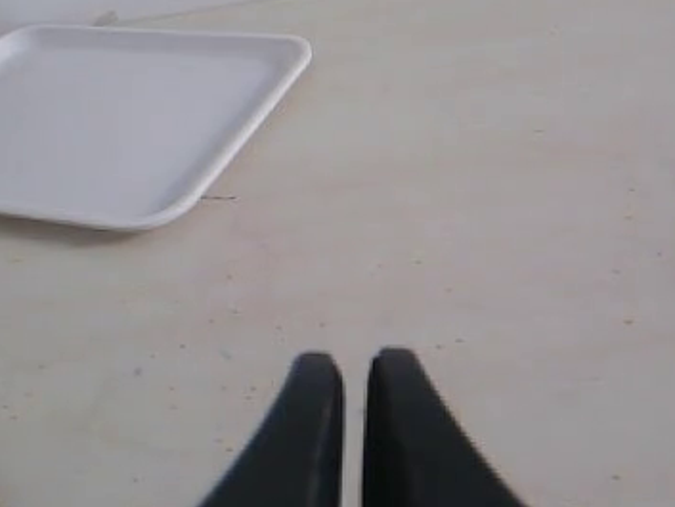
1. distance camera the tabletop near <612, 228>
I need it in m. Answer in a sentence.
The tabletop near <612, 228> is at a depth of 0.424 m.
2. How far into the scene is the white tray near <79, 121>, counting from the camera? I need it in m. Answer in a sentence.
From the lens, the white tray near <79, 121> is about 0.587 m away.
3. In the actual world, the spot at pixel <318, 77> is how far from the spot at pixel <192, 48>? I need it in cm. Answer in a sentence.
Between the spot at pixel <318, 77> and the spot at pixel <192, 48>, the distance is 10.5 cm.
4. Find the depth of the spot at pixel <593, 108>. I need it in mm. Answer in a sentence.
The camera is separated from the spot at pixel <593, 108> by 497 mm.
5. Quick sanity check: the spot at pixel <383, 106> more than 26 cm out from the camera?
Yes.
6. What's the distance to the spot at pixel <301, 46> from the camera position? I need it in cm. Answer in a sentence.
From the lens, the spot at pixel <301, 46> is about 59.0 cm away.
